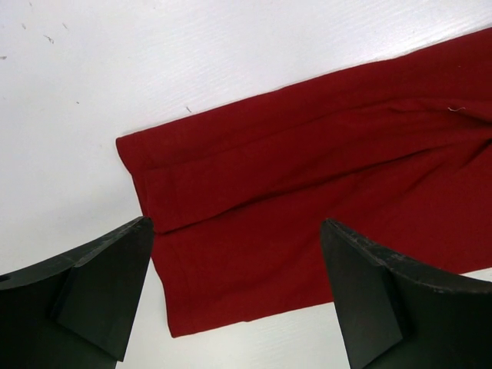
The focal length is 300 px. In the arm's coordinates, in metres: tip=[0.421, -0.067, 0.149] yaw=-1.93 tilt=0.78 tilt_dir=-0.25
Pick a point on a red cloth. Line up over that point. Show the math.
Red cloth: pixel (374, 146)
Where the gripper would land: (256, 190)
Error right in the image ≈ 0.101 m
Error up in the image ≈ 0.039 m
Image right, in the arm's axes = (cos(yaw), sin(yaw)) = (cos(-1.93), sin(-1.93)) = (-0.352, -0.936)
Image up, in the arm's axes = (-sin(yaw), cos(yaw)) = (0.936, -0.352)
Move = error right * image right + error up * image up = 0.101 * (-0.352, -0.936) + 0.039 * (0.936, -0.352) = (0.001, -0.108) m
Target = tip + move = (0.421, -0.067) + (0.001, -0.108) = (0.422, -0.175) m
Length of the move = sqrt(0.001^2 + (-0.108)^2) = 0.108 m
Lined up before moving (within 0.02 m)? 0.108 >= 0.02, so no
